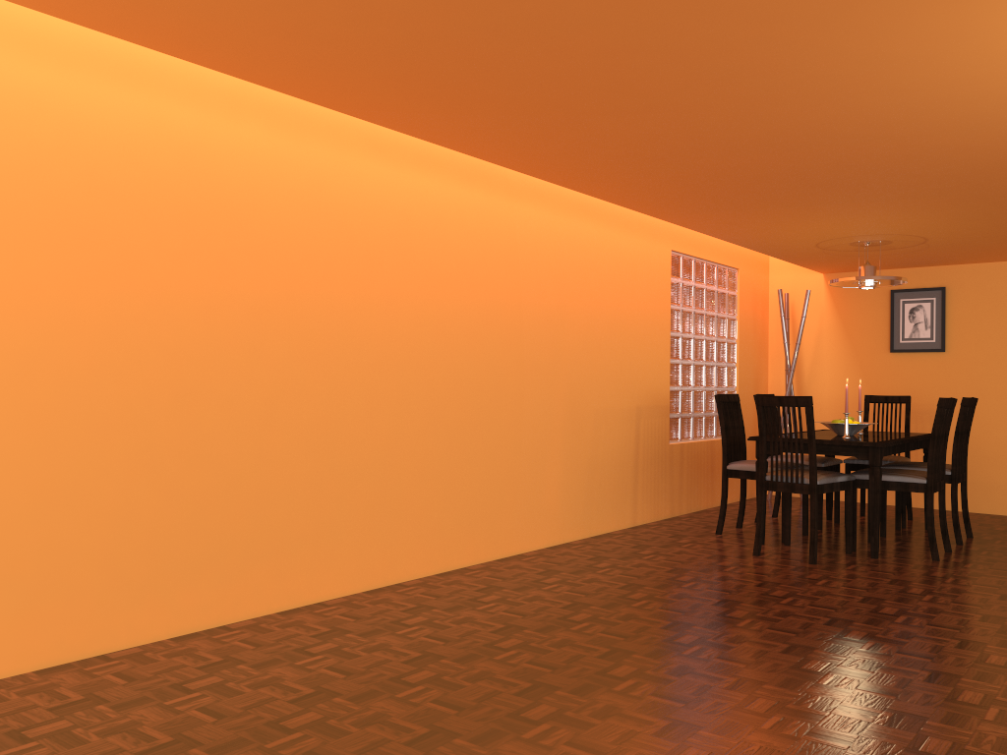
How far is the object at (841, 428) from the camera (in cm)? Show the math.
Edge pixels: (821, 423), (867, 427)
True span ≈ 26.4 cm
Span in the image = √((867 − 821)² + (427 − 423)²) = 46 px
Focal length ≈ 870 px
Depth = focal length × true span / span in the image = 870 × 26.4 / 46 = 499.3 cm
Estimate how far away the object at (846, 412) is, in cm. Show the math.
Edge pixels: (846, 379), (846, 439)
True span ≈ 32.1 cm
Span in the image = 439 − 379 = 60 px
Depth = focal length × true span / span in the image = 870 × 32.1 / 60 = 465.4 cm
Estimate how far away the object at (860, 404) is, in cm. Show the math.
Edge pixels: (859, 378), (859, 423)
True span ≈ 26.5 cm
Span in the image = 423 − 378 = 45 px
Depth = focal length × true span / span in the image = 870 × 26.5 / 45 = 512.3 cm
